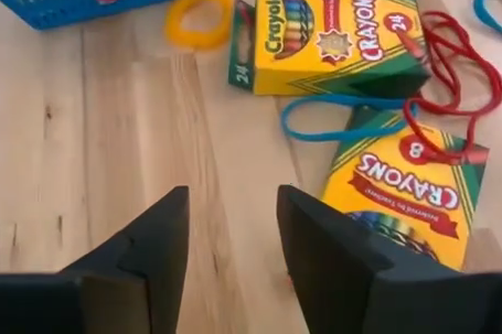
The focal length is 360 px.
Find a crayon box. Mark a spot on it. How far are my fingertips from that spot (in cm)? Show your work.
Where the fingertips would meet: pixel (237, 201), depth ≈ 11.0 cm
Crayon box: pixel (338, 31), depth ≈ 21.3 cm
Forward = object depth - fingertip depth = 21.3 - 11.0 = 10.3 cm
Right of the fingertips ≈ 7.0 cm
Down from the fingertips ≈ -8.4 cm
Total distance = sqrt(forward^2 + right^2 + down^2) = sqrt(10.3^2 + 7.0^2 + (-8.4)^2) = 15.0 cm
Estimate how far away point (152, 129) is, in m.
0.227
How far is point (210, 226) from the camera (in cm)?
19.8
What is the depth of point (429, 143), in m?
0.196
